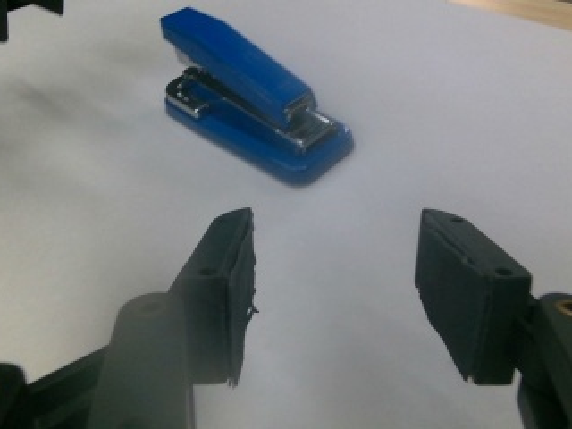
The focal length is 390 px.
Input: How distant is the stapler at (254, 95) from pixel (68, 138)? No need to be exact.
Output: 14 centimetres
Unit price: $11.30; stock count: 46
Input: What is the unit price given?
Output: $11.30
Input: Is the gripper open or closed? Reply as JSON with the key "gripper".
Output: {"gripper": "open"}
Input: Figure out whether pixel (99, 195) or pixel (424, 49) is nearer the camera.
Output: pixel (99, 195)
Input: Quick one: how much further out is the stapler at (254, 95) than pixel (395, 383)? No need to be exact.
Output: 7 centimetres
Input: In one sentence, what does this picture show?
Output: It shows a blue stapler on a white surface, seen past the two dark fingers of a gripper.
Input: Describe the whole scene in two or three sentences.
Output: A blue stapler lies on a plain white surface near the top of the view. Two dark gripper fingers reach in from the lower left and lower right, with nothing between them. A strip of light wood colour shows in the top right corner.
